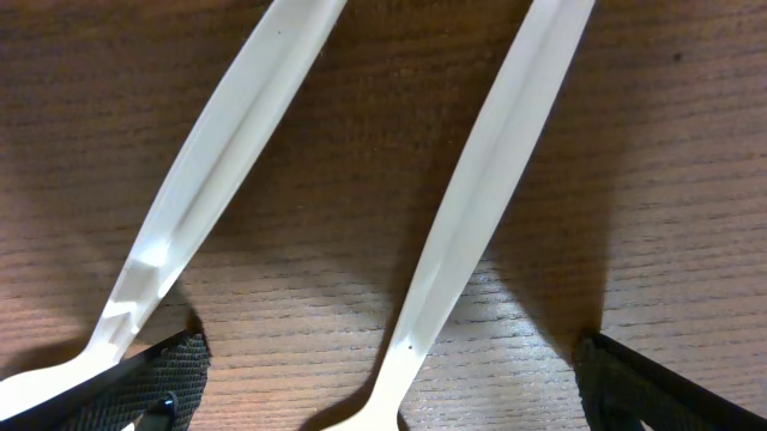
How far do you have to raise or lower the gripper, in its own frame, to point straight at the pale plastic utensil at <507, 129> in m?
0.055 metres up.

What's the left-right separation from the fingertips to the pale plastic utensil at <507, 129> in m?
0.023 metres to the right.

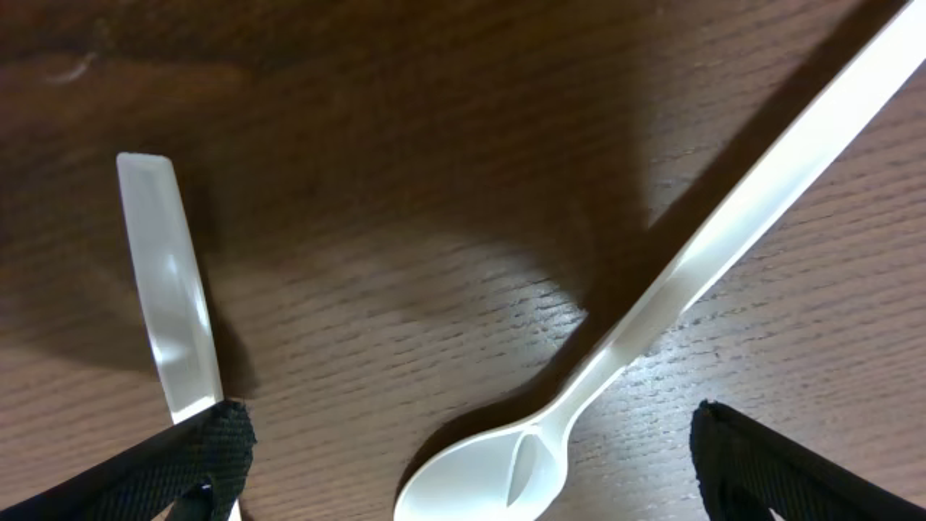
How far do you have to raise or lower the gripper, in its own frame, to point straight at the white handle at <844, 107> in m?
0.061 metres up.

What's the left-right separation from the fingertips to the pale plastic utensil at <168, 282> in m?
0.053 metres to the left.

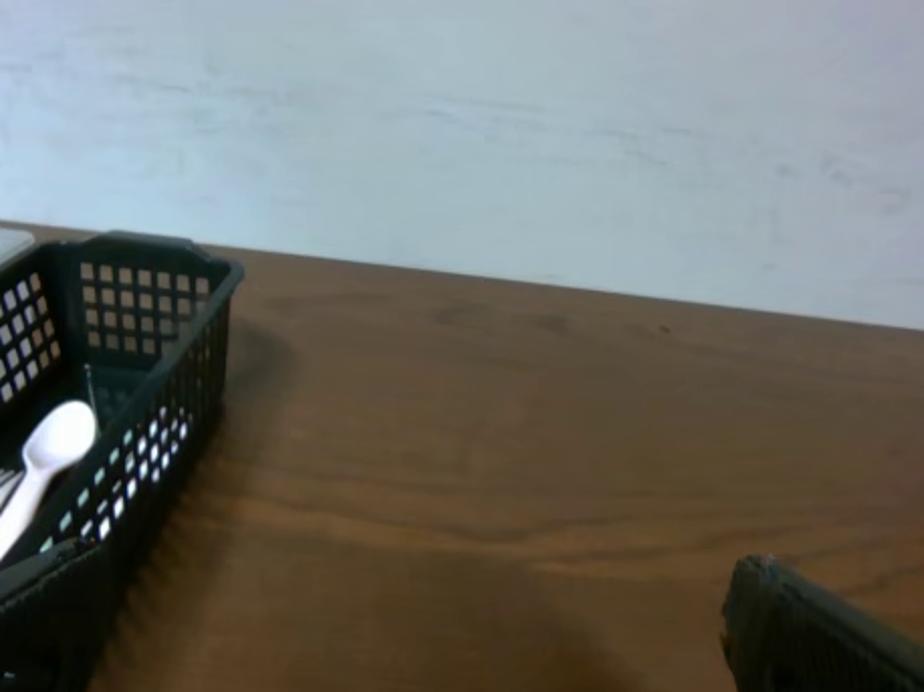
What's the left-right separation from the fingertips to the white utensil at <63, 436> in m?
0.194 metres to the left.

